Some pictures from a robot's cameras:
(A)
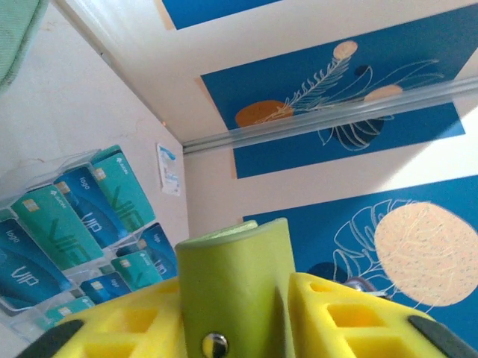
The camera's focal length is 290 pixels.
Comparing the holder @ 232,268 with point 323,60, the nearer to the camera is the holder @ 232,268.
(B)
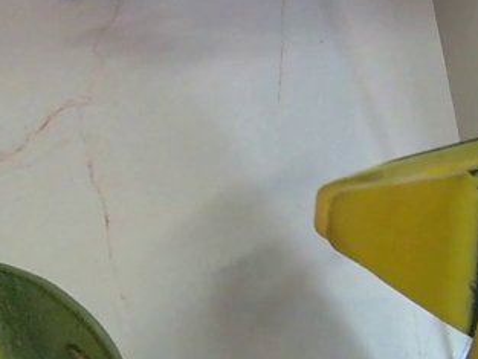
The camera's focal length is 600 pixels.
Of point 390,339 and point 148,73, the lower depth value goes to point 148,73.
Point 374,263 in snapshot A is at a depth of 28 inches.
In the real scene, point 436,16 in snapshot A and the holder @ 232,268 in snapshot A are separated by 28 inches, point to point.
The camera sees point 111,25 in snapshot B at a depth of 7 inches.
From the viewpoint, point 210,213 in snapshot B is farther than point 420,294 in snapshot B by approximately 3 inches.
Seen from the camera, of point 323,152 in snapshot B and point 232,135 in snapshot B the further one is point 323,152 in snapshot B.
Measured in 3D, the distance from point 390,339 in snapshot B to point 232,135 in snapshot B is 7 inches.
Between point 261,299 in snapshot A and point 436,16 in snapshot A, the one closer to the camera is point 261,299 in snapshot A.
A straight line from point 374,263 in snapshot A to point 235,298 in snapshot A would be 29 inches long.
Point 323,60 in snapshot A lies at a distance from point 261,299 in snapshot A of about 26 inches.
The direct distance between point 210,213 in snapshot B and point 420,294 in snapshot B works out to 4 inches.
